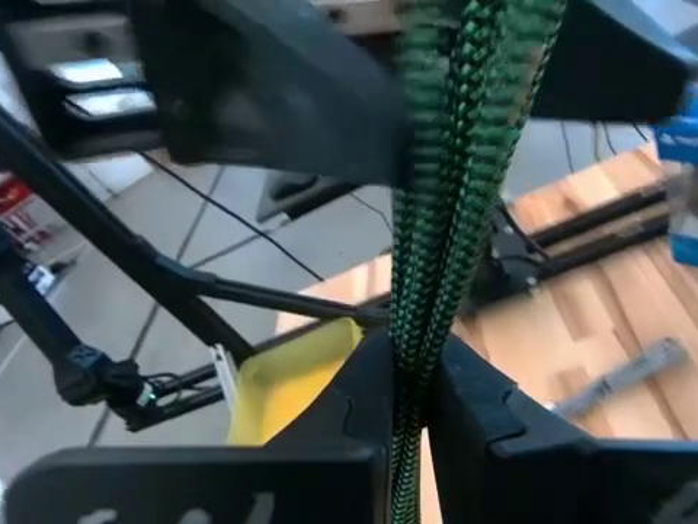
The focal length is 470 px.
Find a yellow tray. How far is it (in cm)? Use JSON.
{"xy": [285, 376], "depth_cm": 69.3}
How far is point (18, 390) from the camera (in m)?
3.176
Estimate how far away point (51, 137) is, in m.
0.118
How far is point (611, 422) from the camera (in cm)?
44.3
